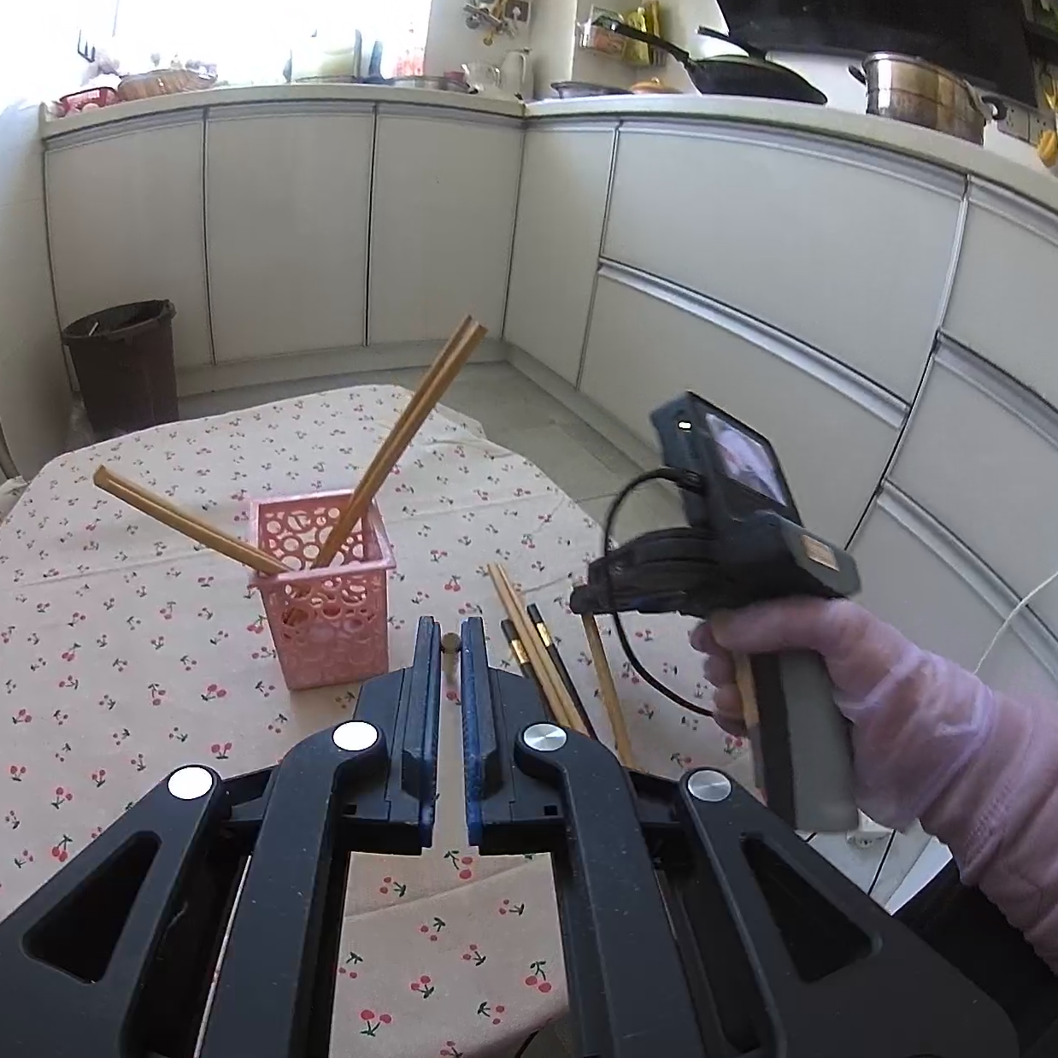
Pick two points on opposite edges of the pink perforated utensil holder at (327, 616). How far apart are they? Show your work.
Physical size ≈ 12.1 cm
Opposite edges: (316, 495), (335, 683)
Size in the image = √((335 − 316)² + (683 − 495)²) = 189 px
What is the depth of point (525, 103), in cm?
107.8
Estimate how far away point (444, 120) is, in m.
1.064
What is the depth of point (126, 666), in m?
0.309
